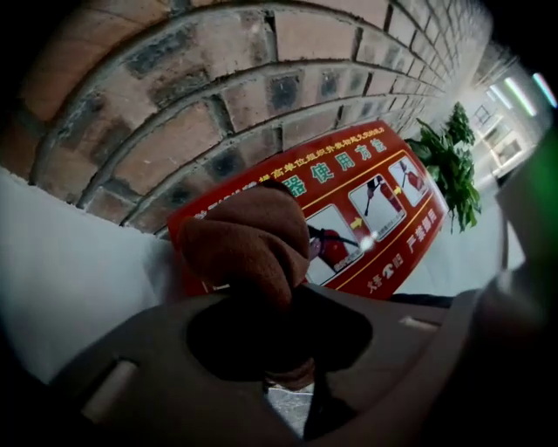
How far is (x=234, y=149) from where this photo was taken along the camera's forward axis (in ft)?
0.471

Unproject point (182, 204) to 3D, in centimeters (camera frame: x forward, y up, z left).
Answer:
(15.9, 2.1, 13.3)

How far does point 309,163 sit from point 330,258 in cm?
10.3

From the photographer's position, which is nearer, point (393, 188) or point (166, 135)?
point (166, 135)

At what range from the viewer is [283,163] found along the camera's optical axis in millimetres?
138

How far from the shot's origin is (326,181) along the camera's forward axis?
134mm

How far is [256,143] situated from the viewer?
0.506ft

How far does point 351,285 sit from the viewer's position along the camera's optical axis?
108mm

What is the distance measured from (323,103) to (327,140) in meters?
0.067

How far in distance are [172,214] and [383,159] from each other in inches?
10.82

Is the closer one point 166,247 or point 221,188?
point 221,188

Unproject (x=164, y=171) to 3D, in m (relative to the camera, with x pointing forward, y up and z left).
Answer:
(0.107, 0.050, 0.118)

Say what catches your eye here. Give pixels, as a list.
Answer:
- cloth [248, 235]

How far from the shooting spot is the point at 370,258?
11.4 cm

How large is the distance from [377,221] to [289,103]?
0.167 meters

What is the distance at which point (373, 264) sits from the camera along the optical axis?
112 mm

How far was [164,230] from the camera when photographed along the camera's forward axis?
0.172m

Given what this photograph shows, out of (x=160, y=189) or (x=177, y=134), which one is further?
(x=160, y=189)
